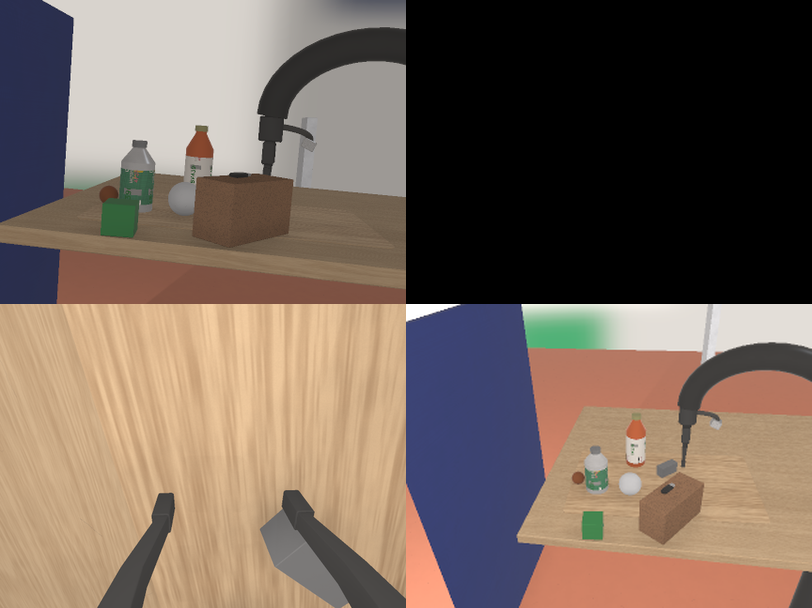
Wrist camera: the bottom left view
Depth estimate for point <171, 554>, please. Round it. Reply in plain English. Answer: As far as I can tell, point <171, 554> is 7 in from the camera.
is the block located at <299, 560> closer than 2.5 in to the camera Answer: no
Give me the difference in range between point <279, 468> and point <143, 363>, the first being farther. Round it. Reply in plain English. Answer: The additional distance from the camera to point <279, 468>, beyond point <143, 363>, is 1 in.
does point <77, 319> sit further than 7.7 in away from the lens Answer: no
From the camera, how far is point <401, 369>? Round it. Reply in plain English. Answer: The distance between the lens and point <401, 369> is 5 in.
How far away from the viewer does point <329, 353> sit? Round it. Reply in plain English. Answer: Along the camera's viewing axis, point <329, 353> is 5 in out.
